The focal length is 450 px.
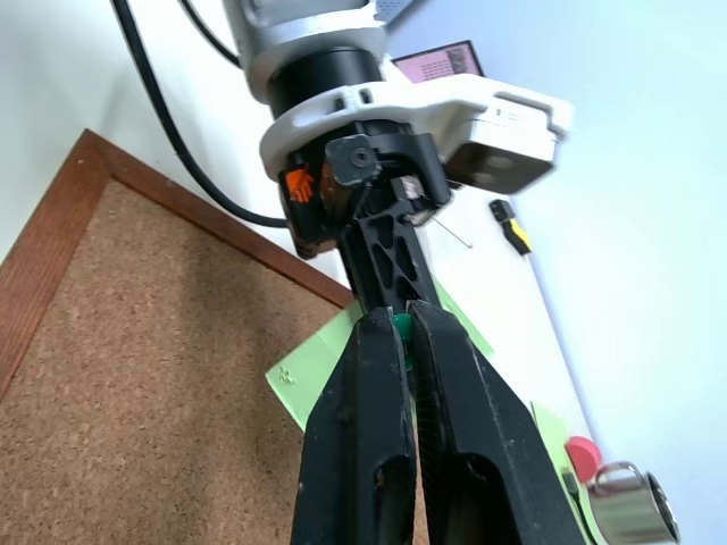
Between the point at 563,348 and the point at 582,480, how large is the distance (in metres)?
0.219

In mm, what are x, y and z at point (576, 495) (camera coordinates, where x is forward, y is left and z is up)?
(465, -231, -235)

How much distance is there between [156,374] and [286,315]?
0.281 feet

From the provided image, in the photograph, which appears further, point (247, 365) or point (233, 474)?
point (247, 365)

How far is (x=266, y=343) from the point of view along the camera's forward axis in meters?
0.228

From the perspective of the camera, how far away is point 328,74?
0.161m

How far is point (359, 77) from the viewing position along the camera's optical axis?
162 millimetres

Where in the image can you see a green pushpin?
(400, 327)

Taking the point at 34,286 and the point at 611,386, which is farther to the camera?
the point at 611,386

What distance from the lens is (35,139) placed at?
0.623 ft

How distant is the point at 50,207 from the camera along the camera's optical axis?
0.578ft

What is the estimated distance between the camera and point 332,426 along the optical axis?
0.066 metres

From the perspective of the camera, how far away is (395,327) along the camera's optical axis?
8.5cm

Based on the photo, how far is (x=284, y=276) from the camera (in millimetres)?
264

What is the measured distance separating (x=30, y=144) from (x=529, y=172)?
0.677 feet

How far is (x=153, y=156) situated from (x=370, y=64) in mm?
133

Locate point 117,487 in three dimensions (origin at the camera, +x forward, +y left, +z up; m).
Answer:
(0.147, 0.080, -0.072)

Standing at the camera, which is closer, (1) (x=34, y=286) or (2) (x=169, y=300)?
(1) (x=34, y=286)
